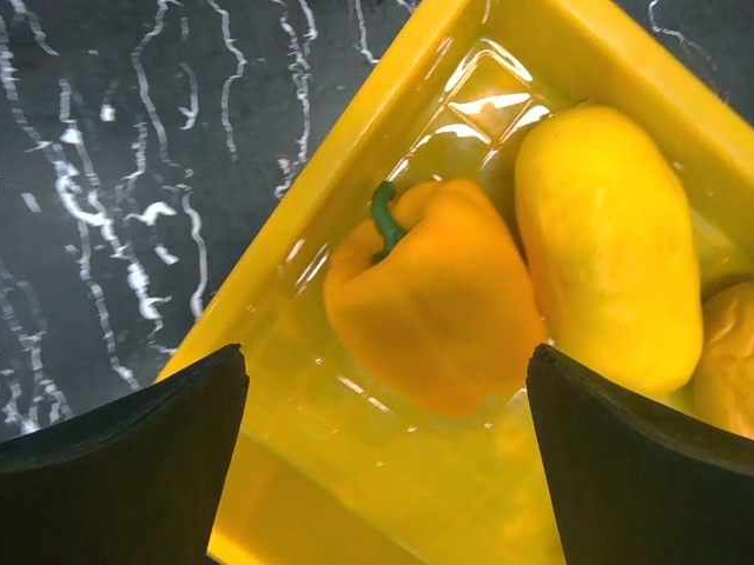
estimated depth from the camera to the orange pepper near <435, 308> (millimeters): 164
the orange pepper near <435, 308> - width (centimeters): 7
